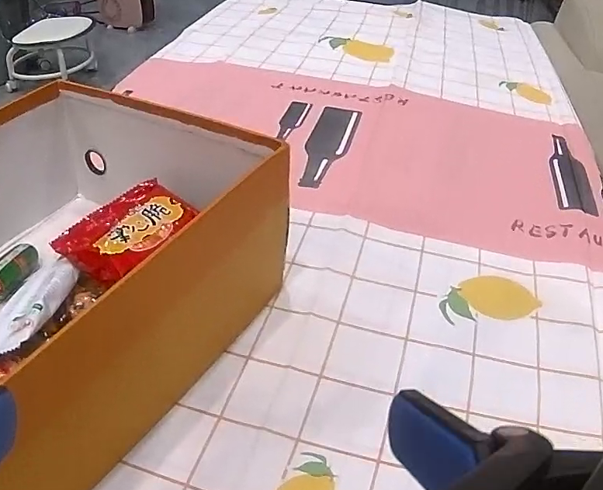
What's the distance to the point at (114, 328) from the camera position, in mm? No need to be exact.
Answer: Somewhere near 245 mm.
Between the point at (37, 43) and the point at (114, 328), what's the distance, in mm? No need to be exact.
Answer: My estimate is 1544 mm.
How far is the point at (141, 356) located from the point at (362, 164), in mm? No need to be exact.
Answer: approx 339 mm
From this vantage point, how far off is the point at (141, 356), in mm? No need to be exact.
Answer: Its depth is about 273 mm.
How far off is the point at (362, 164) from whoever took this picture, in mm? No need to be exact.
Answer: I'd say 554 mm.
